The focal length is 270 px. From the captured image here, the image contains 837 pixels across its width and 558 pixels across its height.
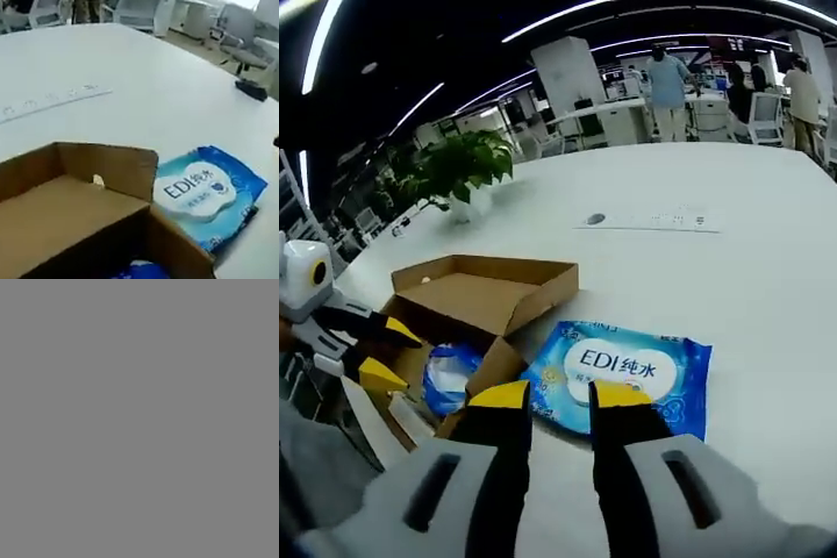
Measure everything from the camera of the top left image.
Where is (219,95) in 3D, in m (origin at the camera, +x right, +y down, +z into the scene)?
(0.189, -0.112, 0.629)

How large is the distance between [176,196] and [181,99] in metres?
0.328

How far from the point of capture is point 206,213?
0.254 meters

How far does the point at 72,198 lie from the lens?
8.89 inches

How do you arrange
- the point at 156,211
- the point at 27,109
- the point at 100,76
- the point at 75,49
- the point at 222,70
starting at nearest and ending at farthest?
the point at 156,211
the point at 27,109
the point at 100,76
the point at 75,49
the point at 222,70

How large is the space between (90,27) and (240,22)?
2.387m

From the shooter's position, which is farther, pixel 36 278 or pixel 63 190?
pixel 63 190

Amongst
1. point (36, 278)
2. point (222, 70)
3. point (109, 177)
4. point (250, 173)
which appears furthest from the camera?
point (222, 70)

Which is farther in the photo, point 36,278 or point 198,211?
point 198,211

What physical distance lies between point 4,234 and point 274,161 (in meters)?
0.433

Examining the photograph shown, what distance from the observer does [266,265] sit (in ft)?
0.845

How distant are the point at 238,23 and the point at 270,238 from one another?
303.4 centimetres

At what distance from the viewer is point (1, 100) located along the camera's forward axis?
0.453 m

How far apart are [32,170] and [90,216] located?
5.01 inches

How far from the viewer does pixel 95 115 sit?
0.446 meters

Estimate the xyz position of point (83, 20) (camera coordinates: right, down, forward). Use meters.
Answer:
(-0.665, -1.440, 2.961)

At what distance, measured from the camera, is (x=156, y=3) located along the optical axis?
8.171 ft

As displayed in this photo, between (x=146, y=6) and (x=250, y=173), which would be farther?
(x=146, y=6)

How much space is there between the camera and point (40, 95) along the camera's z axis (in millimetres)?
482

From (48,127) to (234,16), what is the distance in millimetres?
3083

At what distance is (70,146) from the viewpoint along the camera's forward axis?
0.924ft

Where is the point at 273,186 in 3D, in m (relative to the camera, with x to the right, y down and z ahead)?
(0.208, 0.066, 0.380)

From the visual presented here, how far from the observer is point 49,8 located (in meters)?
2.320
